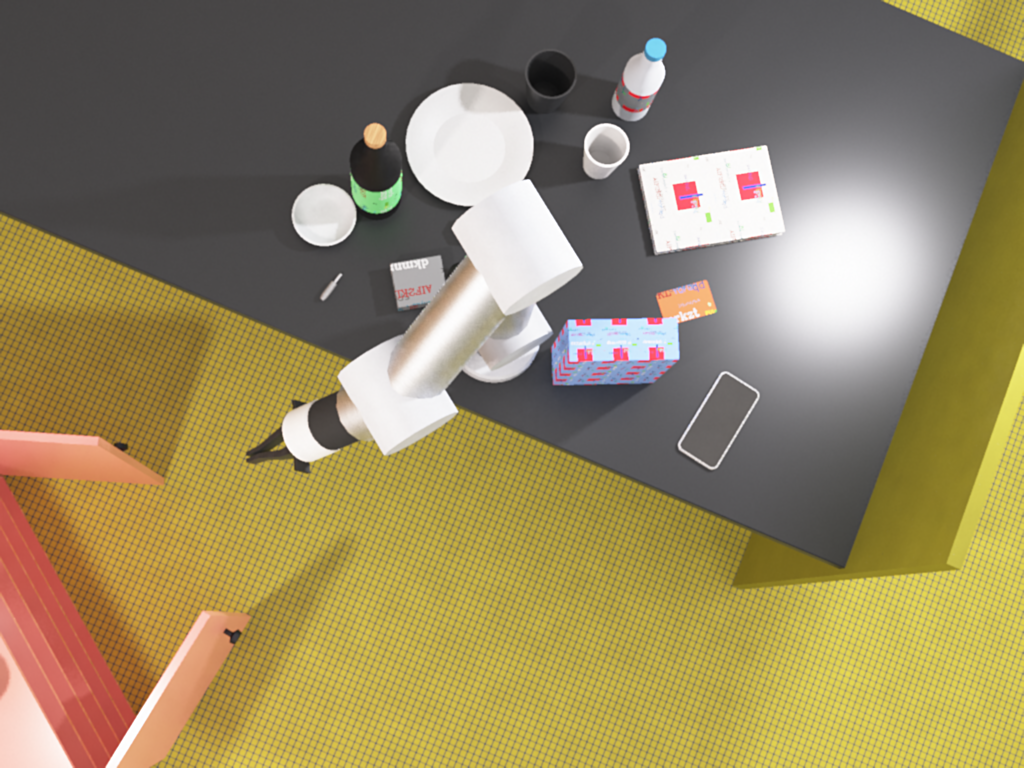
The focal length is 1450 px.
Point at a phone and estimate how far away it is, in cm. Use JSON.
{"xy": [718, 420], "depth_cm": 227.2}
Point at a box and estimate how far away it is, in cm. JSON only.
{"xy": [417, 281], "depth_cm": 224.9}
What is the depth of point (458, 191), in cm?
229.3
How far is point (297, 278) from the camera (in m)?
2.261
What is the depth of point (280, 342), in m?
2.989
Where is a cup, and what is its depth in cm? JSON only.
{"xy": [604, 150], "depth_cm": 232.4}
